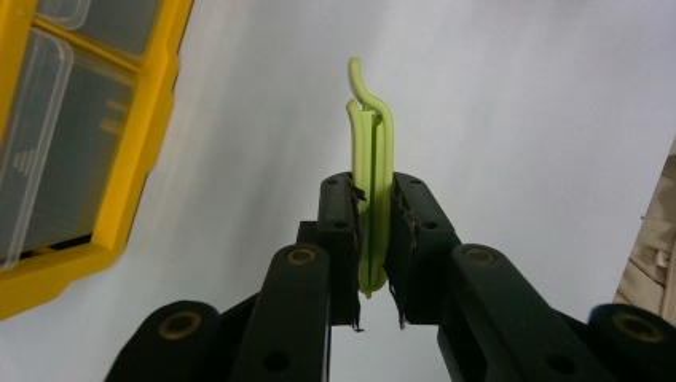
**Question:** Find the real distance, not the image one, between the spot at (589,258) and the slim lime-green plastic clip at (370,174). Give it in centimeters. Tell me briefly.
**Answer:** 23.1 centimetres or so.

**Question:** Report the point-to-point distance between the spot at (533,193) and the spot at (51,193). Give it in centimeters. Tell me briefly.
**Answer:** 30.2 centimetres

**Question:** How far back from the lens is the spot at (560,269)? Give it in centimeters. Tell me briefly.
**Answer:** Depth: 24.6 centimetres.

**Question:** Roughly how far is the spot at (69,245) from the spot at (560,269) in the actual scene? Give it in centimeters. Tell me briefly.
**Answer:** Straight line: 33.1 centimetres.

